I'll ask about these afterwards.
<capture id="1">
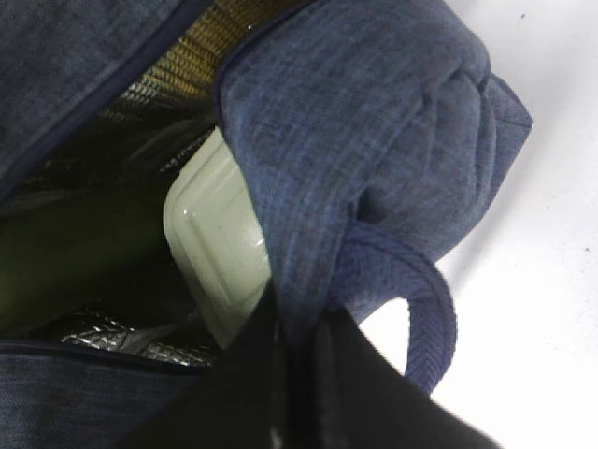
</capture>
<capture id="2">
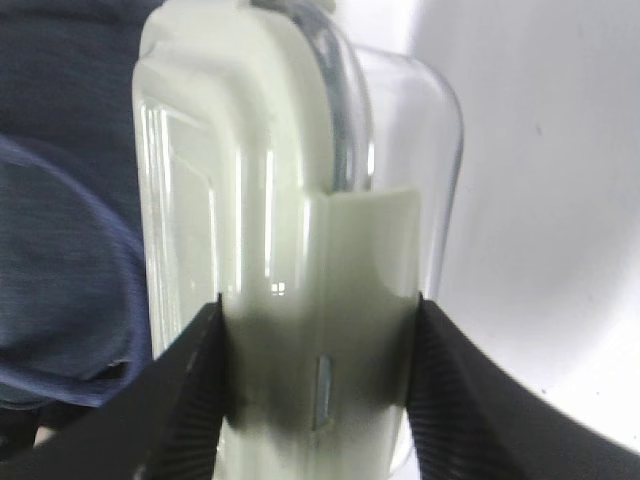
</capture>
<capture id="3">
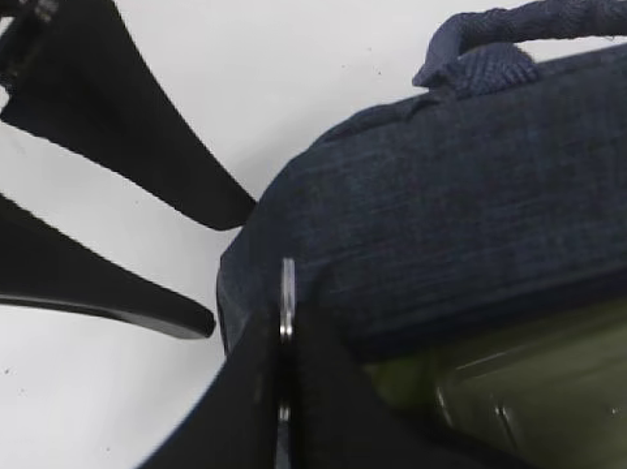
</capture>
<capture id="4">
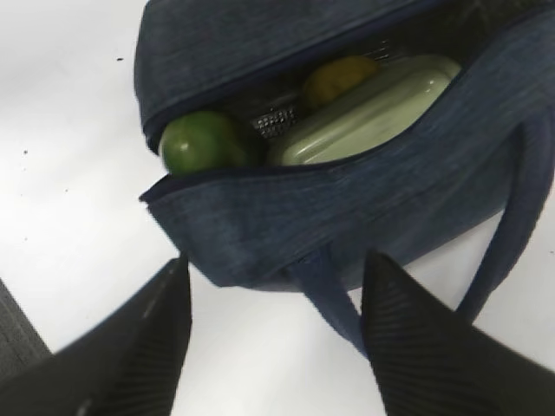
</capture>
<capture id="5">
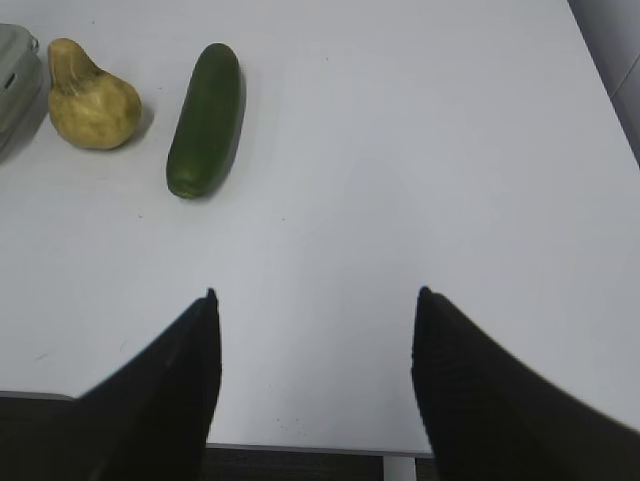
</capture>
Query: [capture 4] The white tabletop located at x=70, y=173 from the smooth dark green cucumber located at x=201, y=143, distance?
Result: Roughly 245 mm
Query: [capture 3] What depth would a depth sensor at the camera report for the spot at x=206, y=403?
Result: Roughly 87 mm
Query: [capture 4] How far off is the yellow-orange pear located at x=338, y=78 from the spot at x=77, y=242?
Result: Roughly 244 mm
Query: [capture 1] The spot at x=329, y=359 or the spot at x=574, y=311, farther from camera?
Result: The spot at x=574, y=311
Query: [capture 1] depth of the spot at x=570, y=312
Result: Roughly 253 mm
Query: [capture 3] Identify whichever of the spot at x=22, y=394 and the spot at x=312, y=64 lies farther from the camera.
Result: The spot at x=312, y=64
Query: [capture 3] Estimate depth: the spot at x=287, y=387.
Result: Roughly 109 mm
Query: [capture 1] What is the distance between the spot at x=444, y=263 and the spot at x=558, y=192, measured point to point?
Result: Roughly 74 mm
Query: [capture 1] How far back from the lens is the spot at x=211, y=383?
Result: Roughly 74 mm
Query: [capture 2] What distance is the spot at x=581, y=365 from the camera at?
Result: Roughly 161 mm
